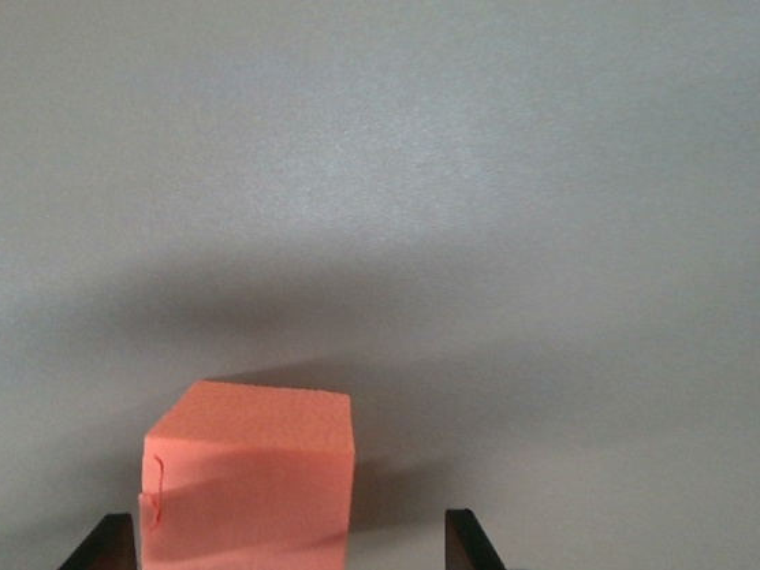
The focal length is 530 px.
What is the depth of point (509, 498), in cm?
20.4
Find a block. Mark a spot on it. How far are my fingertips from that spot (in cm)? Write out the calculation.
Where the fingertips would meet: at (291, 522), depth ≈ 16.4 cm
Block: at (248, 464), depth ≈ 13.8 cm
Ahead = object depth - fingertip depth = 13.8 - 16.4 = -2.6 cm
Right of the fingertips ≈ -1.0 cm
Down from the fingertips ≈ -2.5 cm
Total distance = √(ahead² + right² + down²) = √((-2.6)² + (-1.0)² + (-2.5)²) = 3.7 cm
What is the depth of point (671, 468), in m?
0.202
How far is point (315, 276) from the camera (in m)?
0.189
